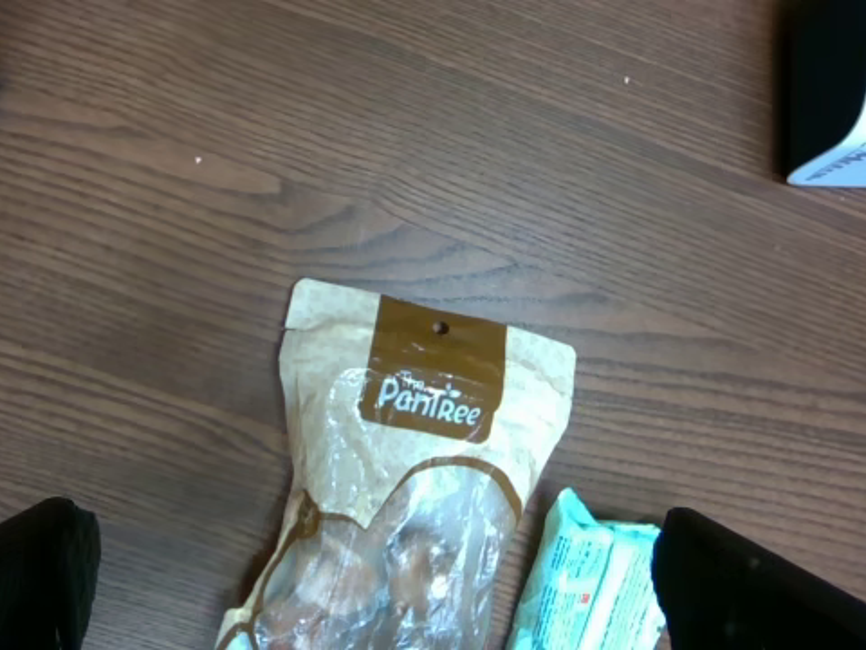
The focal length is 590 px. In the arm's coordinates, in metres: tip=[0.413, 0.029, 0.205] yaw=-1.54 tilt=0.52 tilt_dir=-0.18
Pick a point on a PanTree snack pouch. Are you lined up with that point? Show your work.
PanTree snack pouch: pixel (430, 390)
Going straight down, the gripper lands at: (320, 417)
Error right in the picture ≈ 0.052 m
Error up in the picture ≈ 0.012 m
Picture right, in the arm's axes = (cos(yaw), sin(yaw)) = (cos(-1.54), sin(-1.54)) = (0.031, -1.000)
Picture up, in the arm's axes = (-sin(yaw), cos(yaw)) = (1.000, 0.031)
Move = error right × picture right + error up × picture up = 0.052 × (0.031, -1.000) + 0.012 × (1.000, 0.031) = (0.014, -0.052) m
New position = tip + move = (0.413, 0.029) + (0.014, -0.052) = (0.427, -0.023) m
Length of the move = √(0.014² + (-0.052)²) = 0.054 m
Lined up (within 0.02 m)? 0.054 ≥ 0.02, so no
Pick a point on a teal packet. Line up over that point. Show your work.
Teal packet: pixel (590, 611)
Going straight down, the gripper lands at: (320, 417)
Error right in the picture ≈ 0.134 m
Error up in the picture ≈ -0.096 m
Picture right, in the arm's axes = (cos(yaw), sin(yaw)) = (cos(-1.54), sin(-1.54)) = (0.031, -1.000)
Picture up, in the arm's axes = (-sin(yaw), cos(yaw)) = (1.000, 0.031)
Move = error right × picture right + error up × picture up = 0.134 × (0.031, -1.000) + (-0.096) × (1.000, 0.031) = (-0.092, -0.137) m
New position = tip + move = (0.413, 0.029) + (-0.092, -0.137) = (0.321, -0.108) m
Length of the move = √((-0.092)² + (-0.137)²) = 0.165 m
Lined up already (within 0.02 m)? 0.165 ≥ 0.02, so no
